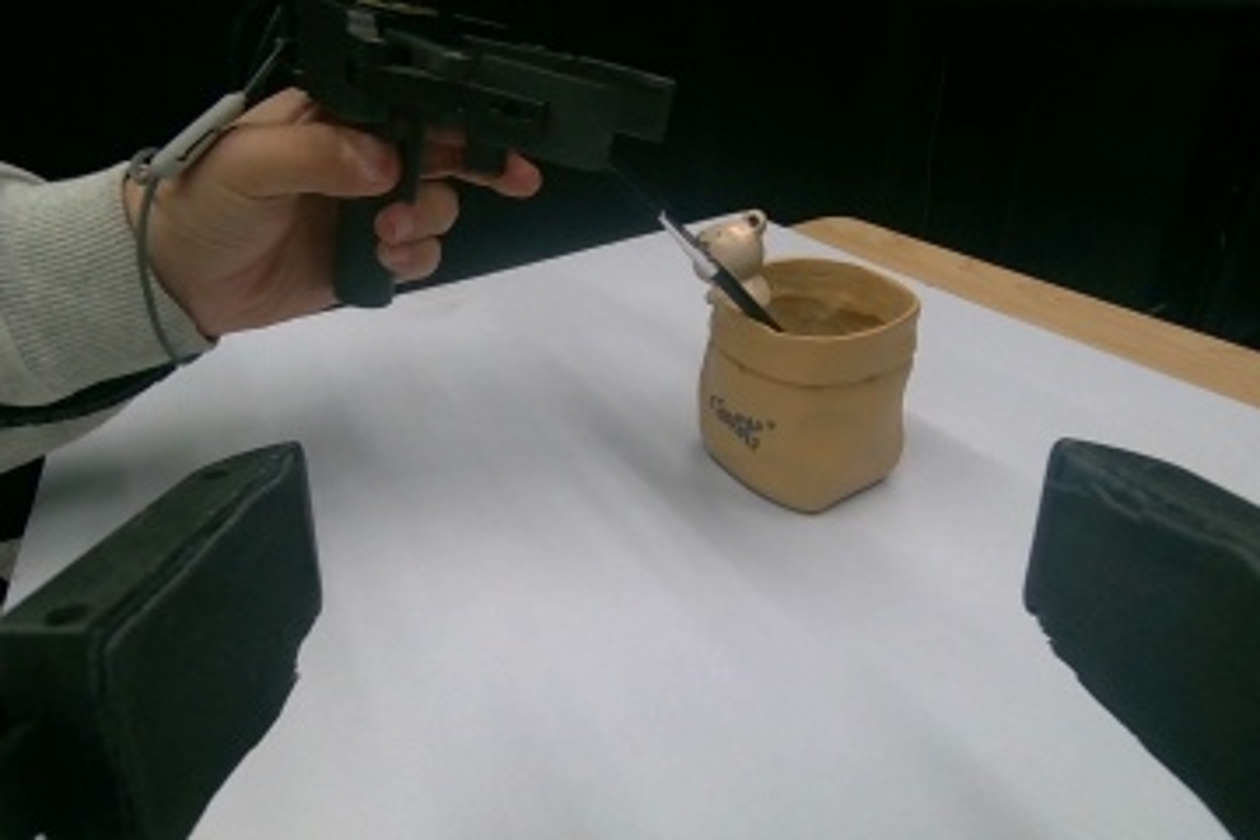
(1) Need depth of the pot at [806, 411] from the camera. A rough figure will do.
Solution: 27 centimeters
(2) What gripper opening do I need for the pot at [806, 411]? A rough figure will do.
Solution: 8 centimeters
